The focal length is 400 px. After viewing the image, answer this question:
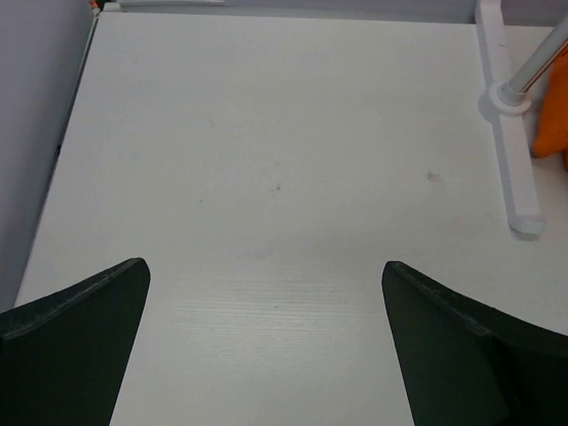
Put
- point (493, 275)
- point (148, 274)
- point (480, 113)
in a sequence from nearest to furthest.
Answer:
1. point (148, 274)
2. point (493, 275)
3. point (480, 113)

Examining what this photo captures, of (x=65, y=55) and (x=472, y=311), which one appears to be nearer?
(x=472, y=311)

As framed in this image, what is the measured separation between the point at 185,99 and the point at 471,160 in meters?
0.39

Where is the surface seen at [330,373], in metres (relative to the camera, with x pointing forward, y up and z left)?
(0.413, -0.168, -0.049)

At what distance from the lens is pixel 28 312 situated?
0.09 metres

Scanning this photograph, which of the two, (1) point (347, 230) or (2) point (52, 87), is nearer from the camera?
(1) point (347, 230)

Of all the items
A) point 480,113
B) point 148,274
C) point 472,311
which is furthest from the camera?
point 480,113

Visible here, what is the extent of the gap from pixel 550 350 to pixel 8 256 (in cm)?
55.5

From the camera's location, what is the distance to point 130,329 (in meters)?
0.13

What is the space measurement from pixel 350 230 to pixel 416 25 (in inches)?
13.58

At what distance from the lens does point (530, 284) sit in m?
0.45

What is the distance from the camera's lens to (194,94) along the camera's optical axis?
55.3cm

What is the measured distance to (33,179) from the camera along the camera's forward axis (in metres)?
0.51

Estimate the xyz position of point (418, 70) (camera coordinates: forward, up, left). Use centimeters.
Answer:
(56.4, 20.0, -19.0)

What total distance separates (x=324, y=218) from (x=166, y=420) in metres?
0.28

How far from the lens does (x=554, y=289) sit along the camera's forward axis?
1.454ft

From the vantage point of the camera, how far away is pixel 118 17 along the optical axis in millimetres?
612

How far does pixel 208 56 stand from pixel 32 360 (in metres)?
0.56

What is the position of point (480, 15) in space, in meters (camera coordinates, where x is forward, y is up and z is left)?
(0.577, 0.284, -0.284)

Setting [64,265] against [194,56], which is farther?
[194,56]

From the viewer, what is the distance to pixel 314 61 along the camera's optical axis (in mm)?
573

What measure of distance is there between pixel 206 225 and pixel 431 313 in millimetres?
399

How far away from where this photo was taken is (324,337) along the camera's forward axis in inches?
16.82
